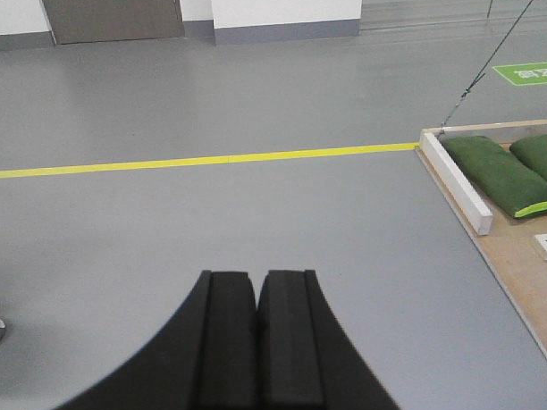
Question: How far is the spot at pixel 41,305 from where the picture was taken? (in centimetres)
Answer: 127.0 cm.

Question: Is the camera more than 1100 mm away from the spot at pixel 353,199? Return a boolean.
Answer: True

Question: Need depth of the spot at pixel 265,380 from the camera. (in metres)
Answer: 0.091 m.

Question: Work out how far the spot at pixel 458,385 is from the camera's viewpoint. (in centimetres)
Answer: 102.5 cm.

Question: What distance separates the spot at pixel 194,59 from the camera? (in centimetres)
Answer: 279.3 cm.

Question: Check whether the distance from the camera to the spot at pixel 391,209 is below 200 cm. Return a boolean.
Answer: True

